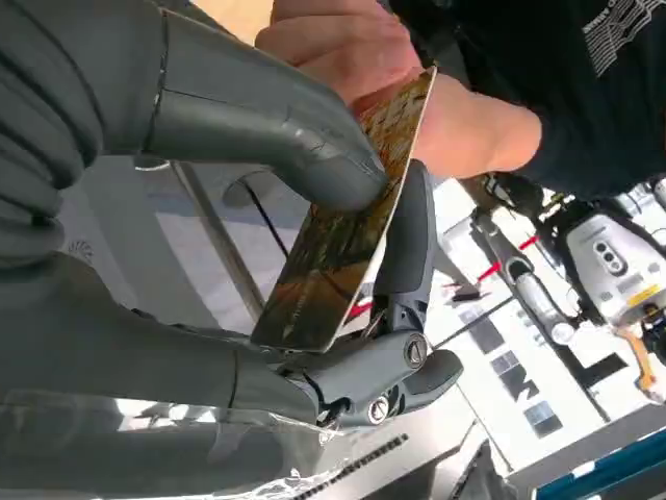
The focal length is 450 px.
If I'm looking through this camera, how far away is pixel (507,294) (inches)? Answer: 202.7 in
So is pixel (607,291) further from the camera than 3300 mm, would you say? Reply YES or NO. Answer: NO
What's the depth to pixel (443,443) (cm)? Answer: 443.6 cm
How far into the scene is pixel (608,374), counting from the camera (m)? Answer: 4.619 m
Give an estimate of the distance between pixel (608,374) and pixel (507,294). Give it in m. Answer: 1.353 m
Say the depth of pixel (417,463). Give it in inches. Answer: 176.0 in
